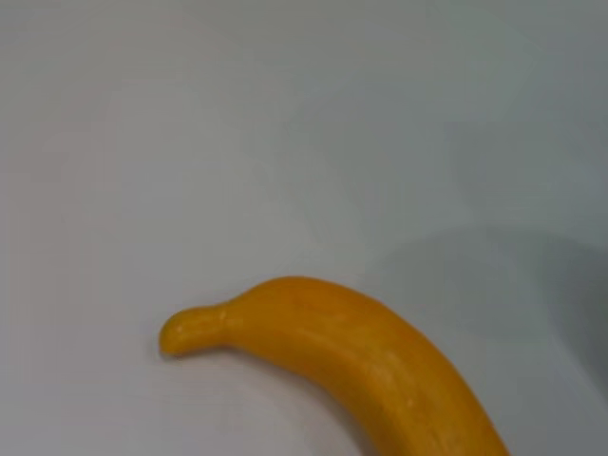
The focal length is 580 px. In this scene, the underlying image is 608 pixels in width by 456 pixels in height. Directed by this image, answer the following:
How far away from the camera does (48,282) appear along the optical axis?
9.15 inches

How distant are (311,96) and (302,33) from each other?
6.6 centimetres

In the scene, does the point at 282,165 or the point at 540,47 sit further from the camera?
the point at 540,47

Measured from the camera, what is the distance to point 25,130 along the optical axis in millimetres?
286

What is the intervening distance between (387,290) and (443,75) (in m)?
0.173

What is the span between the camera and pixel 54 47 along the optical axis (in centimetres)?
33.3

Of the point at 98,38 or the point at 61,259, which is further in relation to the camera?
the point at 98,38

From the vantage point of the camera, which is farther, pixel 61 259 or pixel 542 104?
pixel 542 104

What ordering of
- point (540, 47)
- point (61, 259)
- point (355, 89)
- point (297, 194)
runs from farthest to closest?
1. point (540, 47)
2. point (355, 89)
3. point (297, 194)
4. point (61, 259)

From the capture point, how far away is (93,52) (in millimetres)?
334

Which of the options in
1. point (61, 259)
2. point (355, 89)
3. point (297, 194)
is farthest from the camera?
point (355, 89)

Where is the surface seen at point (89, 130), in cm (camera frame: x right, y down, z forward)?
(-10.4, -5.0, 29.1)

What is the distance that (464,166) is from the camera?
310 mm

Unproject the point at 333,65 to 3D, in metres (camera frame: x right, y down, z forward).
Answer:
(0.022, -0.101, 0.355)

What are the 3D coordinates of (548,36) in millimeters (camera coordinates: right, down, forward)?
(177, -137, 412)

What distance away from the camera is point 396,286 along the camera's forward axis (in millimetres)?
254

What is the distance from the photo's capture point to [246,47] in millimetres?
357

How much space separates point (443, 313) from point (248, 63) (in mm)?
190

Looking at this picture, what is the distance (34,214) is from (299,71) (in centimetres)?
17.2

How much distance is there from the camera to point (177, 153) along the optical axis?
28.9cm

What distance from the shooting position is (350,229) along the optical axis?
0.271 metres

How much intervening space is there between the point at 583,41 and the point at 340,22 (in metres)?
0.177

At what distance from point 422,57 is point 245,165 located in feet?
0.514
